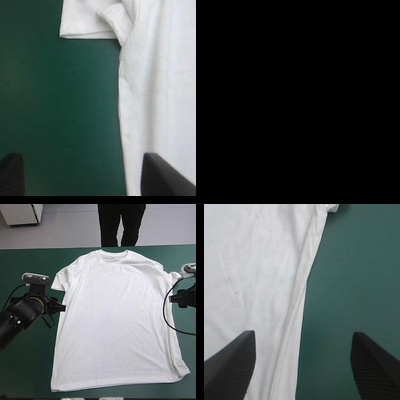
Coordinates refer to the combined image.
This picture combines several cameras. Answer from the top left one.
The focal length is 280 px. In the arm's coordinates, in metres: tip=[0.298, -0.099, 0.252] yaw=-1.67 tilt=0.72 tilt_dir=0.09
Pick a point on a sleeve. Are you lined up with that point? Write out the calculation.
Sleeve: at (89, 13)
Going straight down, the gripper lands at: (112, 186)
Error right in the image ≈ -0.016 m
Error up in the image ≈ 0.209 m
Image right, in the arm's axes = (cos(yaw), sin(yaw)) = (cos(-1.67), sin(-1.67)) = (-0.099, -0.995)
Image up, in the arm's axes = (-sin(yaw), cos(yaw)) = (0.995, -0.099)
Move = error right * image right + error up * image up = -0.016 * (-0.099, -0.995) + 0.209 * (0.995, -0.099) = (0.210, -0.005) m
New position = tip + move = (0.298, -0.099) + (0.210, -0.005) = (0.508, -0.104) m
Distance to move = sqrt(0.210^2 + (-0.005)^2) = 0.210 m
Lined up (within 0.02 m)? 0.210 >= 0.02, so no
